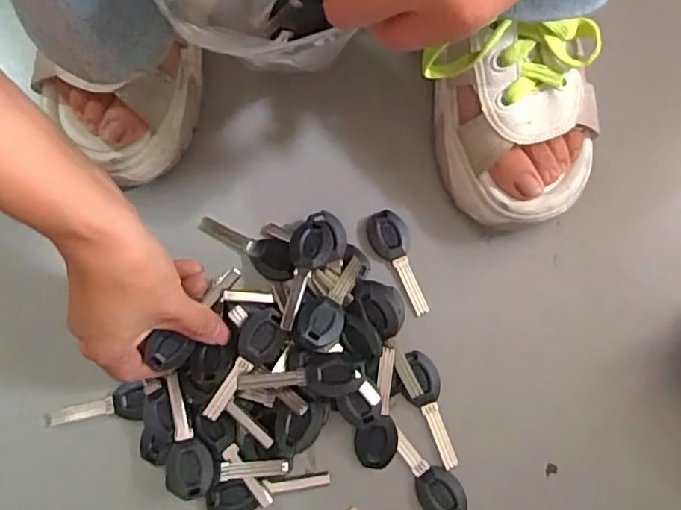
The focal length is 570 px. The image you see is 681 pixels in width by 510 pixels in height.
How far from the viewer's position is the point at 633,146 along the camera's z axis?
420mm

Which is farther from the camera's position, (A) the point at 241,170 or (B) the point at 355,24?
(A) the point at 241,170

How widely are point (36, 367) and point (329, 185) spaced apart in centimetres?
22.6

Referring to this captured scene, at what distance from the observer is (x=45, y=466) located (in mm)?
356

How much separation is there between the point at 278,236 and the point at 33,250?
0.544 feet

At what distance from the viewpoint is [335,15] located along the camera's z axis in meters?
0.20

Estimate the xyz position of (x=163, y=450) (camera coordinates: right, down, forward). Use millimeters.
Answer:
(-109, 120, 349)

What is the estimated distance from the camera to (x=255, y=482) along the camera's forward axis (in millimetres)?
342

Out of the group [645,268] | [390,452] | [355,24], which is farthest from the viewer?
[645,268]

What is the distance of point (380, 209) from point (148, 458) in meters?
0.22

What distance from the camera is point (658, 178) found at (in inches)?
16.16

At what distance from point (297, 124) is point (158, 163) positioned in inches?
3.93

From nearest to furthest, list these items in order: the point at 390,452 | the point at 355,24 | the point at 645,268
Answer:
the point at 355,24
the point at 390,452
the point at 645,268

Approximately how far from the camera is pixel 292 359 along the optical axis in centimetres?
34.2

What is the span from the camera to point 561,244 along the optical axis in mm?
391

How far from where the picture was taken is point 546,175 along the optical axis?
35.1 centimetres

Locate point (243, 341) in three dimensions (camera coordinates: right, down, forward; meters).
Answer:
(-0.058, 0.052, 0.341)

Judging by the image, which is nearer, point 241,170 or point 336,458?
point 336,458

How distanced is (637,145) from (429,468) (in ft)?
0.91

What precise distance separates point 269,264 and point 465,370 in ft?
0.48

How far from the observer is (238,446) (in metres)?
0.35

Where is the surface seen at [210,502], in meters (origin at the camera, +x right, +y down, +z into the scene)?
(-0.079, 0.150, 0.344)
